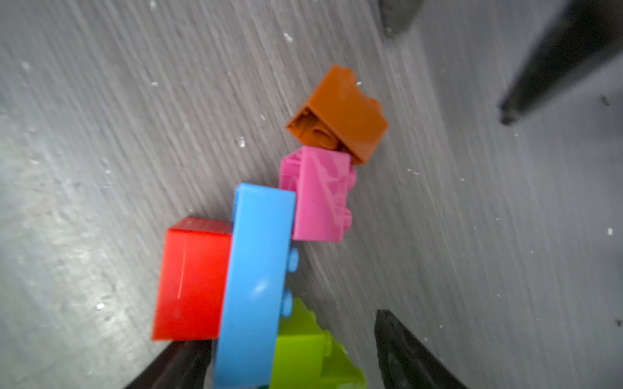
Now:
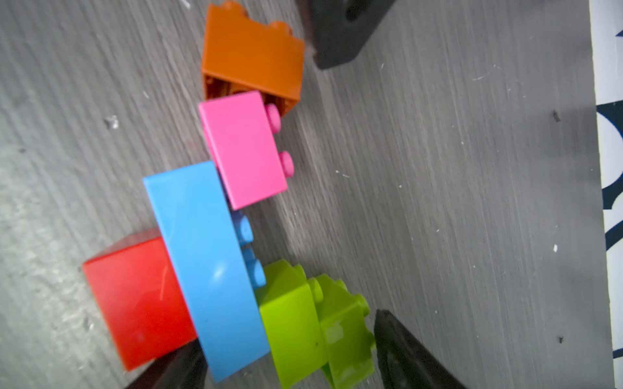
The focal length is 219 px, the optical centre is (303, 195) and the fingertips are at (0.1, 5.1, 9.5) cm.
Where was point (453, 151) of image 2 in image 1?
[507, 142]
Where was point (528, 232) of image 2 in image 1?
[582, 217]
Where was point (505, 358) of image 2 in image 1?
[563, 341]
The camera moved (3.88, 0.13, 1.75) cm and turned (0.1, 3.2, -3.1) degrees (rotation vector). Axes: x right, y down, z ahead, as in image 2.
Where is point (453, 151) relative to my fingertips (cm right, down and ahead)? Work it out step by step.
Match in image 1: (507, 142)
Lens distortion: small
Corrected for the turn = (507, 142) rotated by (-0.1, -3.2, 3.1) degrees = (488, 155)
Parallax in x = 488 - 453 = 35 px
Pixels from centre = 488 - 303 = 185 px
Depth = (focal length · move right - pixels from centre · move ahead) / parallax = (219 · 3.88 - 185 · 1.75) / 35 = (849.72 - 323.75) / 35 = 525.97 / 35 = 15.0 cm
Right of the camera ≈ 10.4 cm
Down from the camera ≈ -2.8 cm
From the fingertips = (right, down, depth) - fingertips = (10.4, -2.8, 15.0) - (0.1, 5.1, 9.5) = (10.3, -7.9, 5.5) cm
Between the fingers? no
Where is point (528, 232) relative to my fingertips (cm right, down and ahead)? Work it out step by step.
Match in image 1: (582, 217)
Lens distortion: small
Corrected for the turn = (582, 217) rotated by (-0.1, -3.2, 3.1) degrees = (551, 230)
Parallax in x = 551 - 528 = 23 px
Pixels from centre = 551 - 303 = 248 px
Depth = (focal length · move right - pixels from centre · move ahead) / parallax = (219 · 3.88 - 248 · 1.75) / 23 = (849.72 - 434) / 23 = 415.72 / 23 = 18.1 cm
Right of the camera ≈ 18.8 cm
Down from the camera ≈ 2.9 cm
From the fingertips = (right, down, depth) - fingertips = (18.8, 2.9, 18.1) - (0.1, 5.1, 9.5) = (18.7, -2.2, 8.6) cm
Between the fingers? no
